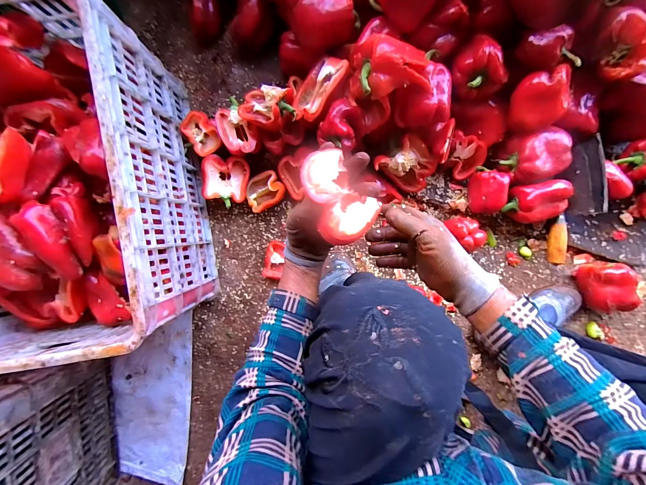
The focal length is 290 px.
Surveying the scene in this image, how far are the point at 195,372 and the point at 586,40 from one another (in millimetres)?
997

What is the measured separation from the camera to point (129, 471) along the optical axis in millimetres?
682

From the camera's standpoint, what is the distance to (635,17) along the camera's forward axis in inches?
17.92

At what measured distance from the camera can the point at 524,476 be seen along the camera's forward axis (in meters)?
0.264

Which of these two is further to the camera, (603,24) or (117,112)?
(603,24)

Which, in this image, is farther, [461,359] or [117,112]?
[117,112]

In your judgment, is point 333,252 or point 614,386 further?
point 333,252

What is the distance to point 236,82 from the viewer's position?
2.078ft

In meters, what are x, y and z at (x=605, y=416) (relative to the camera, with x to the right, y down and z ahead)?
(0.248, 0.152, 0.256)

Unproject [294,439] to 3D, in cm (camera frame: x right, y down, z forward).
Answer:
(-2.9, 19.8, 29.4)

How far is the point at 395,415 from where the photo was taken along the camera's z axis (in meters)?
0.180

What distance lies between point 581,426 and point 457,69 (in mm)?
537

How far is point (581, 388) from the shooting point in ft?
0.886

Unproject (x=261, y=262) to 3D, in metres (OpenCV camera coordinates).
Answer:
(-0.142, 0.046, 0.665)

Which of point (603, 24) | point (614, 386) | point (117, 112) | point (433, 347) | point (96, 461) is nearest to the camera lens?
point (433, 347)

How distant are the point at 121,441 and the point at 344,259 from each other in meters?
0.660

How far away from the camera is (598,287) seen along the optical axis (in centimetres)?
58.3

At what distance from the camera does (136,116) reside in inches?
17.91

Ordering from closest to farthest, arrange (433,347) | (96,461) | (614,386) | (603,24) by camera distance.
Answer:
1. (433,347)
2. (614,386)
3. (603,24)
4. (96,461)

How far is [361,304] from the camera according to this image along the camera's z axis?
0.209m

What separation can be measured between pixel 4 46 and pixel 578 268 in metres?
1.061

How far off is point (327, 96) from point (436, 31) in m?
0.208

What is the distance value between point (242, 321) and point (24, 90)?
1.766ft
